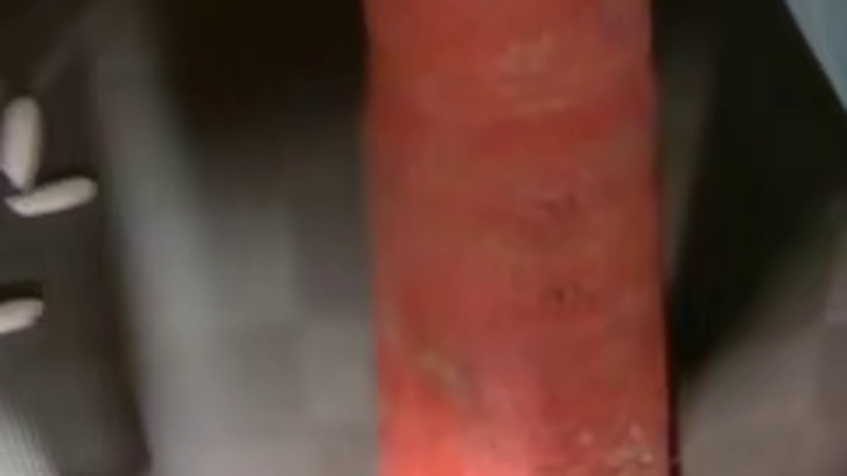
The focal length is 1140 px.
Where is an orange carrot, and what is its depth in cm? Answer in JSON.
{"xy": [505, 1], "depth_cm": 7.1}
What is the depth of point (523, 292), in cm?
7.7
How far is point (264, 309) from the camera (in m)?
0.094
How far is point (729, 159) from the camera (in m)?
0.096
